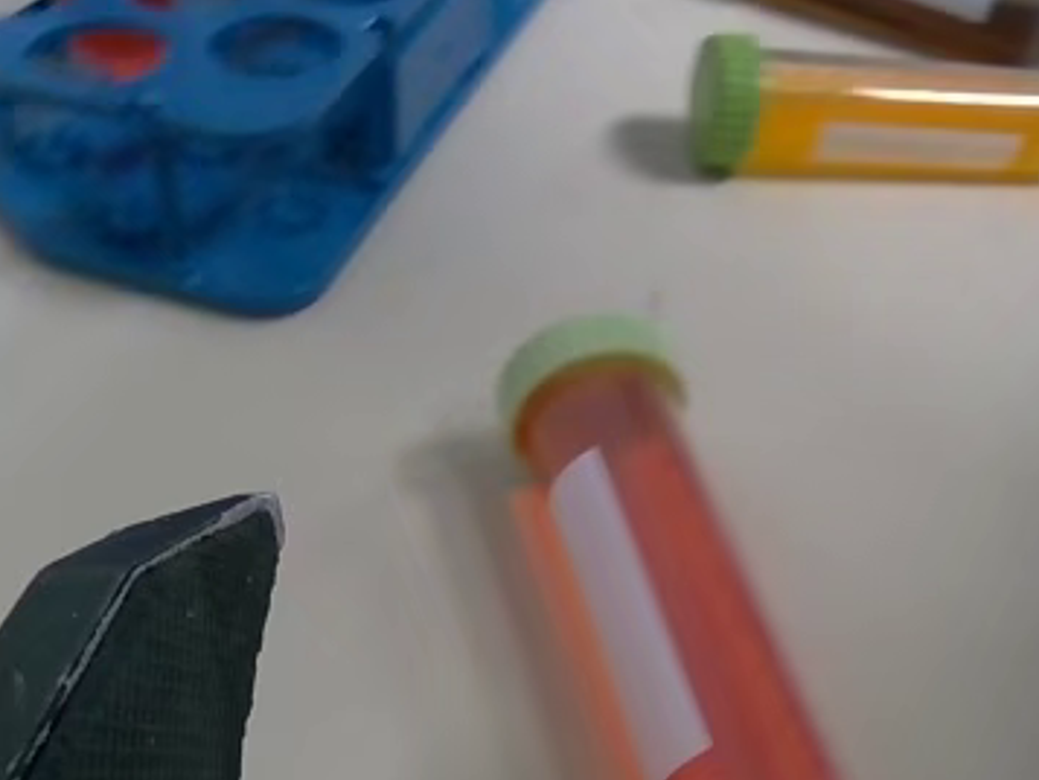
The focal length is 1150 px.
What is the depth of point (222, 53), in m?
0.246
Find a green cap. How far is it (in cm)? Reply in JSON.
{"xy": [583, 341], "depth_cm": 20.0}
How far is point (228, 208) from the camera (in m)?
0.261
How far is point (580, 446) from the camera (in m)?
0.187
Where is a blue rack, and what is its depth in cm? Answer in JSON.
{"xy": [196, 123], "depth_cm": 22.1}
